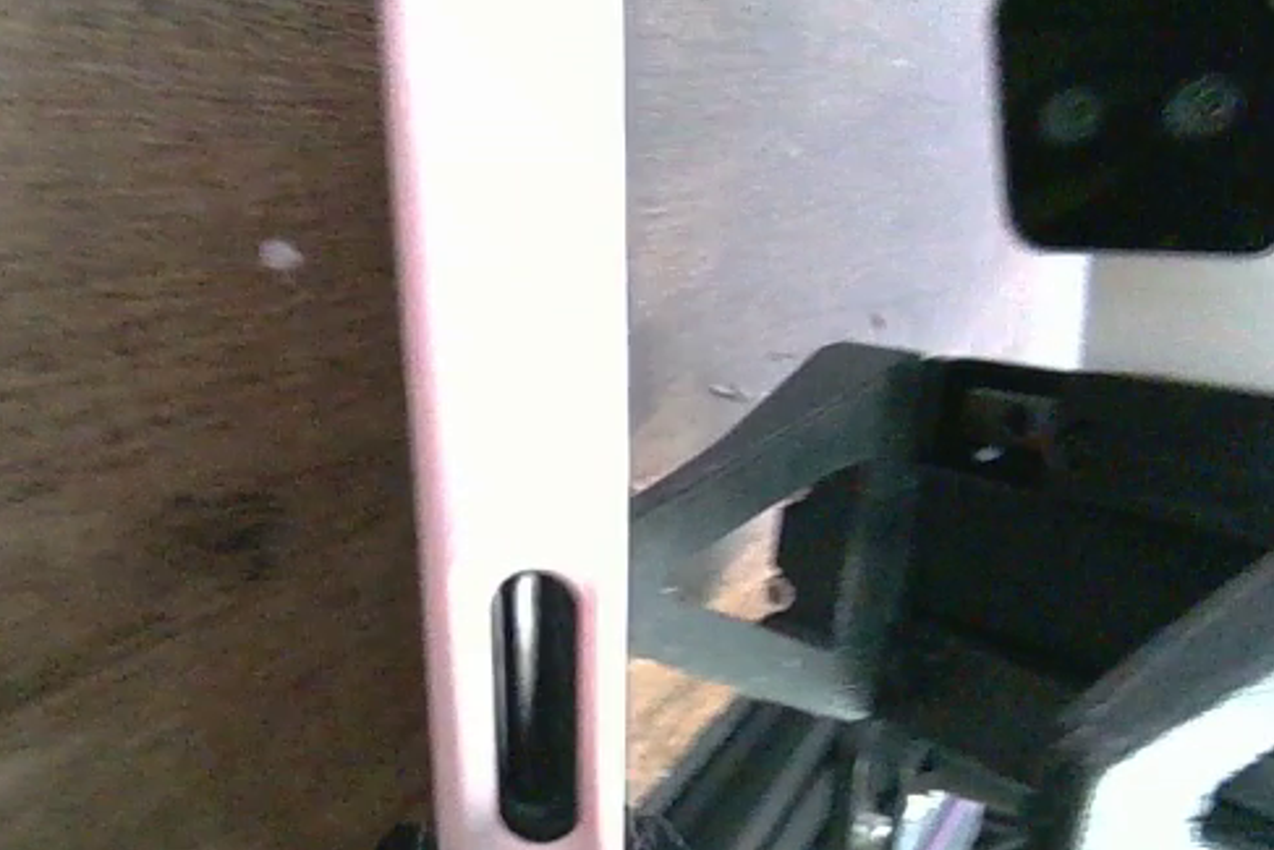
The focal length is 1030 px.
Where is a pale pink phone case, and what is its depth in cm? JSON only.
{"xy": [506, 262], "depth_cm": 5.6}
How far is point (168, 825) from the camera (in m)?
0.100
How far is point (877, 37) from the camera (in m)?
0.249
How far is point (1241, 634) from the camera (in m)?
0.091
